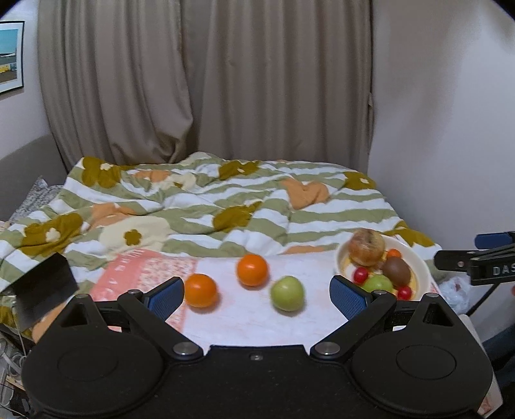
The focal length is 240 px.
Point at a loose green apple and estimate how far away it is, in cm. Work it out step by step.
Location: (287, 293)
Endpoints: (269, 294), (305, 294)
Span in pixels = 305 - 269 = 36 px
Real span ≈ 5.5 cm
Depth = focal length * real span / span in pixels = 240 * 5.5 / 36 = 36.7 cm
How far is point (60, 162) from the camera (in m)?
1.214
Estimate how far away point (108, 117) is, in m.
1.146
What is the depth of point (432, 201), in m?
0.846
